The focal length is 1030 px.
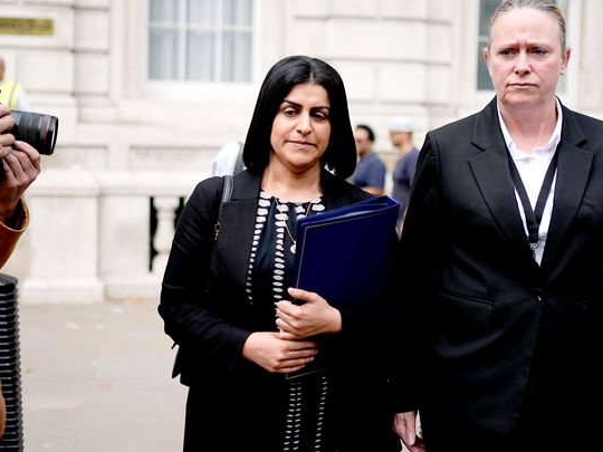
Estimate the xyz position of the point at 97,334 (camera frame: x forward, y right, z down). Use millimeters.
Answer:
(8636, -1715, 911)

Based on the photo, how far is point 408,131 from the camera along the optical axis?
32.8 ft

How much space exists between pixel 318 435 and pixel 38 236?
24.0ft

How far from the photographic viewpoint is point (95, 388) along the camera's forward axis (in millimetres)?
6900

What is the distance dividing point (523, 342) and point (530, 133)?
64 cm

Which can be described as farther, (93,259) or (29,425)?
(93,259)

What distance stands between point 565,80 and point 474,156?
961cm

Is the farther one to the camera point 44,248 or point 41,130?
point 44,248

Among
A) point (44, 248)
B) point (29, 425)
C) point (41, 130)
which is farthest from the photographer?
point (44, 248)

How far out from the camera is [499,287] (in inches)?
114

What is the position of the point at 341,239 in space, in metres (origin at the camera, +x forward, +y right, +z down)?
(2.88, 0.11, 0.04)

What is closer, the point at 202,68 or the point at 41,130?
the point at 41,130

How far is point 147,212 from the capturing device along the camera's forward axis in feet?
33.6

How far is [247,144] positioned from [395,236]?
56 cm

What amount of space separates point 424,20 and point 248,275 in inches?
331

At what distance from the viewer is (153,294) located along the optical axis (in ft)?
33.7

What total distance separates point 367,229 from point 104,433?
351 cm

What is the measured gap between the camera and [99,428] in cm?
606

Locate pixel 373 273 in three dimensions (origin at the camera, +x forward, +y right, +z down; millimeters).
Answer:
(3011, 212, 141)

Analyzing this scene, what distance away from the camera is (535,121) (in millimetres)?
3060

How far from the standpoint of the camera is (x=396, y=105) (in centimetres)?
1086

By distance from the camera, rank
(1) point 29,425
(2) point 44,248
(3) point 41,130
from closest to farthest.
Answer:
(3) point 41,130, (1) point 29,425, (2) point 44,248

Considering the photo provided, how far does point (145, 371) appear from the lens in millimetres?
7430
